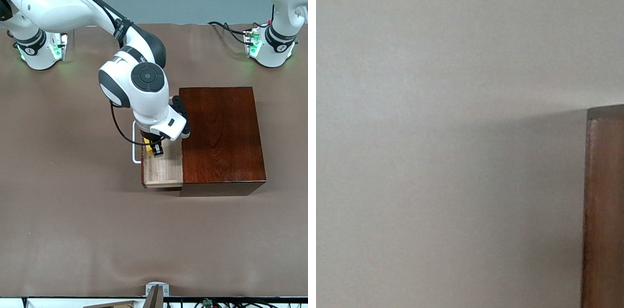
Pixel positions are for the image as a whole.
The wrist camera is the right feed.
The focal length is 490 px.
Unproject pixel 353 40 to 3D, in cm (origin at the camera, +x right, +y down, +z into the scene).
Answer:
(-13.0, -12.5, 57.4)

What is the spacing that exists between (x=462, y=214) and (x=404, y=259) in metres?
0.09

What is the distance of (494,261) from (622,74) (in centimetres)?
26.5

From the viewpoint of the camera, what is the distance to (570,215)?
0.57 m

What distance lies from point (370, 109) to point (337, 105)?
0.123 ft

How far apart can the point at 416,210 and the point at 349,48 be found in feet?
0.65

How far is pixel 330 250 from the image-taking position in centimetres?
59.4

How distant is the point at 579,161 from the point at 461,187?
142mm

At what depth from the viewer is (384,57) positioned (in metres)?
0.57

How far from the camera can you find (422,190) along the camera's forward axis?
0.58 meters

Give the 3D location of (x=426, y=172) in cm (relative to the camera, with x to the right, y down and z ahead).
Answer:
(-5.0, 2.3, 57.9)

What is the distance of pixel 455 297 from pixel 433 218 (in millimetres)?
103

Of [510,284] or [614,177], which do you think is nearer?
[614,177]

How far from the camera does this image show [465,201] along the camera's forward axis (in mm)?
578

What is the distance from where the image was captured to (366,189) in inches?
23.05

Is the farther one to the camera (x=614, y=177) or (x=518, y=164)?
(x=518, y=164)

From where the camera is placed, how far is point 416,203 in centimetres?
58.3

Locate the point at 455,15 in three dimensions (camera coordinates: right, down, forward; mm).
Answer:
(-15, -152, 564)

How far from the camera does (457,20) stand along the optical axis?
56.5 centimetres

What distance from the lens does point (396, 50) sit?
1.876ft

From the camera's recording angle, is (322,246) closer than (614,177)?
No
